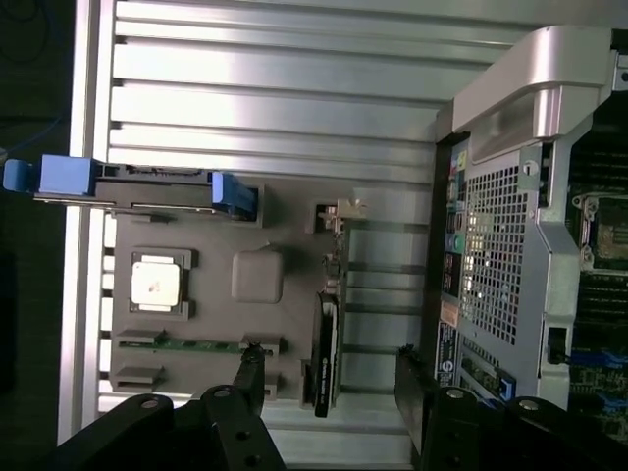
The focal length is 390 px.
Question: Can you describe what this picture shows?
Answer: A grey tray of computer parts sits on a ribbed metal surface beside an opened metal computer chassis, with two black gripper fingers at the bottom edge.

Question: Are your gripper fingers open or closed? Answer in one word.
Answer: Open

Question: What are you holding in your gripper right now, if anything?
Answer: You aren't holding anything.

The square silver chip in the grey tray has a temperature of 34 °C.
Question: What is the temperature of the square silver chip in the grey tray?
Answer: The square silver chip is at 34 °C.

Question: Tell me which of the point at pixel (147, 186) and the point at pixel (327, 343) sits nearer to the lens. Answer in a sentence.
Answer: The point at pixel (147, 186) is closest.

